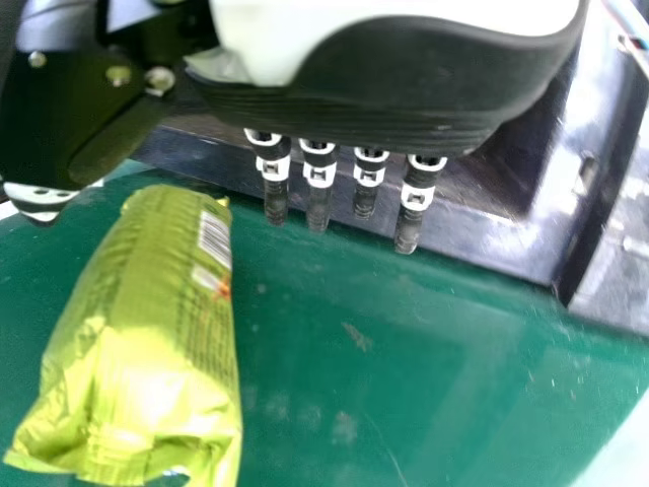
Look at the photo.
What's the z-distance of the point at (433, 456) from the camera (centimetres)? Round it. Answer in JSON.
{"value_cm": 11}
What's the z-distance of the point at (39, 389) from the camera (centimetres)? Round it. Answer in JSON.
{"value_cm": 9}
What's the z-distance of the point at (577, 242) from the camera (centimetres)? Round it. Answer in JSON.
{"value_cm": 20}
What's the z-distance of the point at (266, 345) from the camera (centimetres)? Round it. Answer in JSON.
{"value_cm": 15}
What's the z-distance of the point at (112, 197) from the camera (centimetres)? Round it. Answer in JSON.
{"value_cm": 24}
